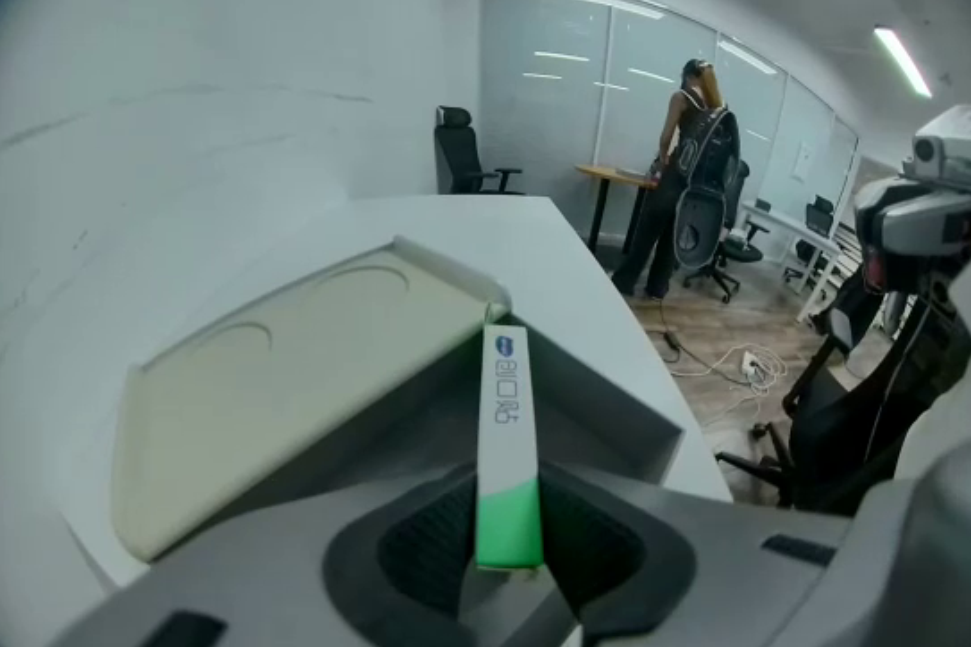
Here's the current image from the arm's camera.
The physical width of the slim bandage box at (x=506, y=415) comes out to 22 millimetres.
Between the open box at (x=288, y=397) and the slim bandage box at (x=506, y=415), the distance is 97 millimetres.
